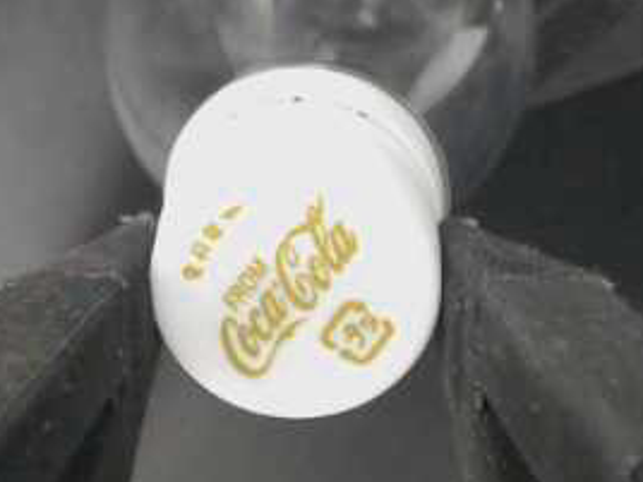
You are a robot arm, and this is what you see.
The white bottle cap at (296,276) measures 3 cm across.
